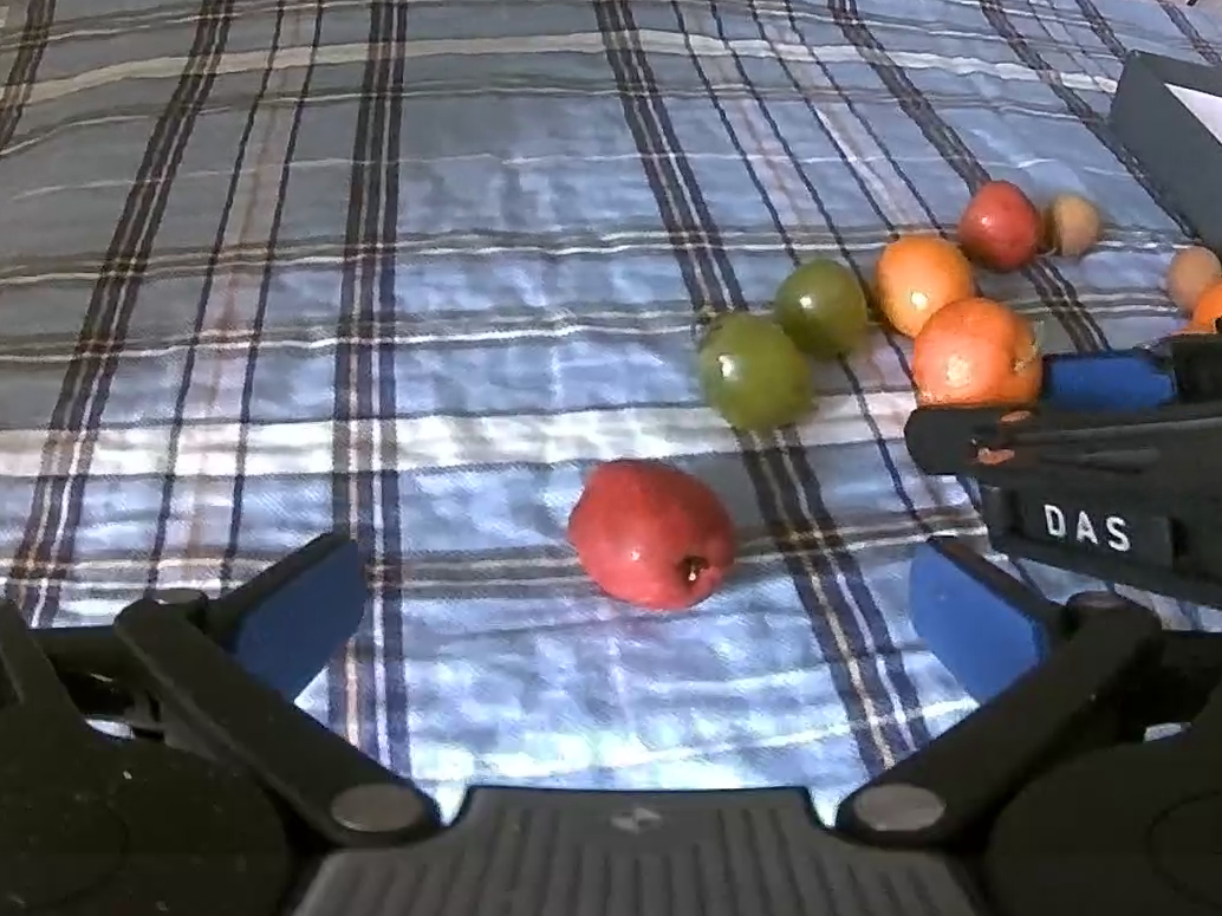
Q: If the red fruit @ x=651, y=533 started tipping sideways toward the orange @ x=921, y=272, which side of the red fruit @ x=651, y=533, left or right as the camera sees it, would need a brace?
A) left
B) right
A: B
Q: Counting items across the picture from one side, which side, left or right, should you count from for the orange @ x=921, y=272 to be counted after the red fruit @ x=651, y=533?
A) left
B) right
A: A
